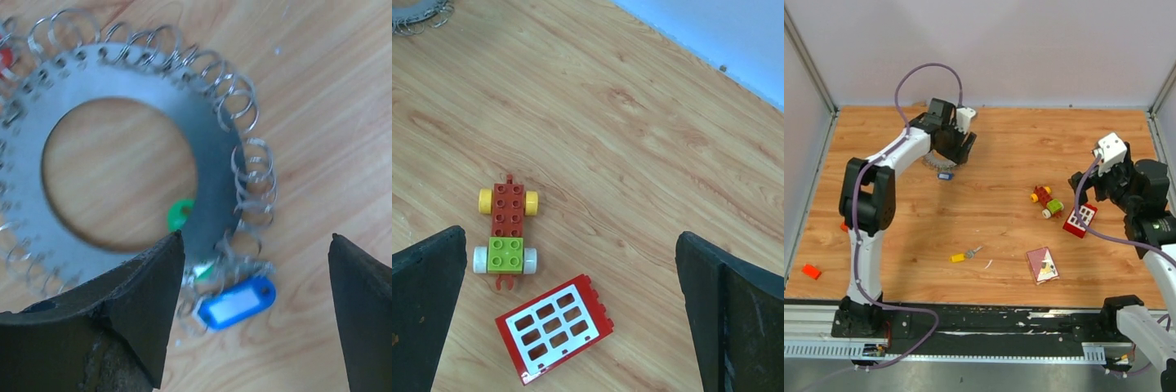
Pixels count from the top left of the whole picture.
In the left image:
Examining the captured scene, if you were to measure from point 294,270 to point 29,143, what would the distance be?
0.543 ft

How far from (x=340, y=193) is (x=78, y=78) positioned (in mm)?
155

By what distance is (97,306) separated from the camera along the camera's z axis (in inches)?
3.14

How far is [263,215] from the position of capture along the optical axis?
0.201m

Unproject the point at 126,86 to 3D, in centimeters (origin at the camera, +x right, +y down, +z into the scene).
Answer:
(-3.5, -5.8, 19.5)

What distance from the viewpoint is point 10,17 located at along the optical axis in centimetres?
20.2

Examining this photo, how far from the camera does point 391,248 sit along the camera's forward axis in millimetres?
192

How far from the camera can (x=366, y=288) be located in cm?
9.3

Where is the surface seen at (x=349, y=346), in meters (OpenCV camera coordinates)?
(0.050, 0.049, 0.108)

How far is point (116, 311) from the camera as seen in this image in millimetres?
82

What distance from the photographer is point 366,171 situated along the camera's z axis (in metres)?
0.185

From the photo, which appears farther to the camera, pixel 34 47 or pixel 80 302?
pixel 34 47

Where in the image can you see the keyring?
(111, 73)

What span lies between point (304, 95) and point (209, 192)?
2.91 inches

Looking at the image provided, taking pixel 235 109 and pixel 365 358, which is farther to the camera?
pixel 235 109

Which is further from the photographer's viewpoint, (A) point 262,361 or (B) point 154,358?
(A) point 262,361

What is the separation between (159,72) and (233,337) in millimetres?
161

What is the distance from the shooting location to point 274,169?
7.64 inches
